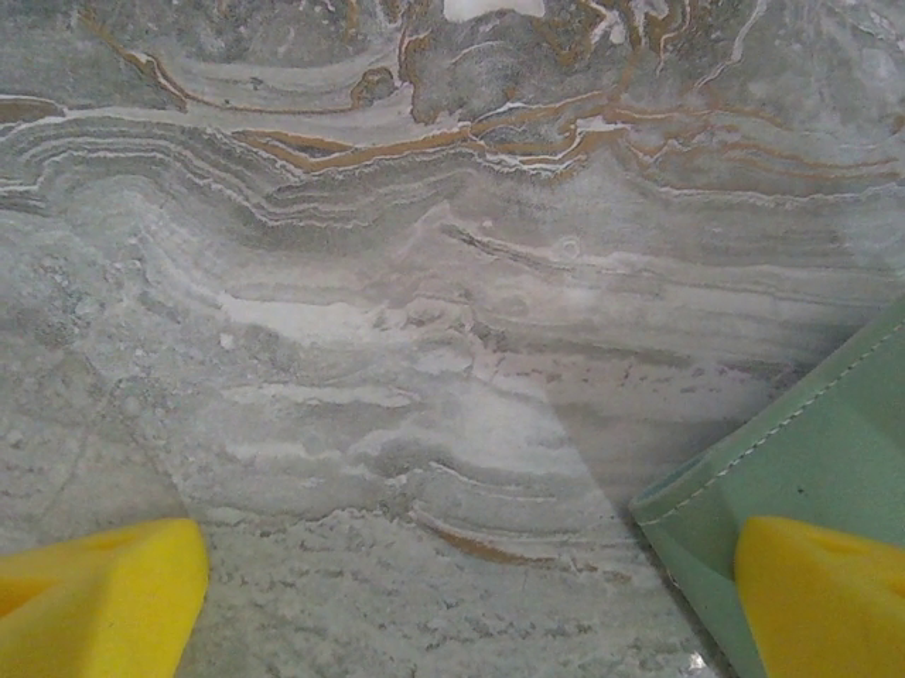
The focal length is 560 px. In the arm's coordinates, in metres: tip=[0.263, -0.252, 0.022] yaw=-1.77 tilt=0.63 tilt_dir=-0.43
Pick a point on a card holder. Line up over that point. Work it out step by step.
Card holder: at (806, 452)
Spot straight below the gripper: (460, 539)
Offset right in the image ≈ 0.059 m
Offset up in the image ≈ 0.015 m
Image right, in the arm's axes = (cos(yaw), sin(yaw)) = (cos(-1.77), sin(-1.77)) = (-0.198, -0.980)
Image up, in the arm's axes = (-sin(yaw), cos(yaw)) = (0.980, -0.198)
Move = offset right × image right + offset up × image up = 0.059 × (-0.198, -0.980) + 0.015 × (0.980, -0.198) = (0.003, -0.061) m
Target = tip + move = (0.263, -0.252) + (0.003, -0.061) = (0.266, -0.313) m
Length of the move = √(0.003² + (-0.061)²) = 0.061 m
Lined up already (within 0.02 m)? 0.061 ≥ 0.02, so no
